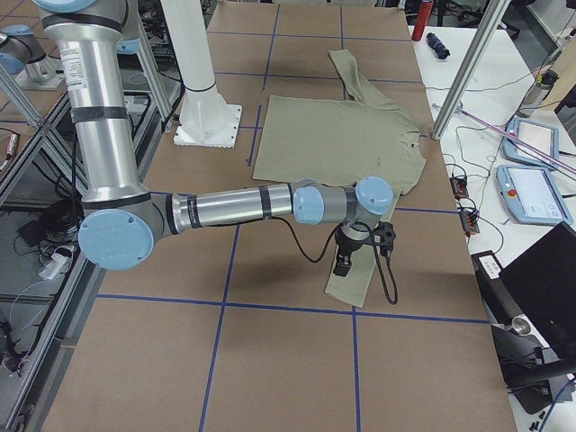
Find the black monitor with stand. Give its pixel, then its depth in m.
(530, 305), 0.926 m
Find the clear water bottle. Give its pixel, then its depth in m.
(543, 85), 1.552 m
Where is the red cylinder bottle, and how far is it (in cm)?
(423, 14), 197.9 cm
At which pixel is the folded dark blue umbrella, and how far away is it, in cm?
(441, 50), 197.0 cm
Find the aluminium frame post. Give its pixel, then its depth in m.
(436, 128), 1.383 m
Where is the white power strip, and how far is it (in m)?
(49, 271), 1.841 m
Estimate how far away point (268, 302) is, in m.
1.025
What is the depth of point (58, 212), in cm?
204.5
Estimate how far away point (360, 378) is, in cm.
90.7
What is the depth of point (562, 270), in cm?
80.1
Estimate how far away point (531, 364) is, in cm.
98.0
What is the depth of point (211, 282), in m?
1.063
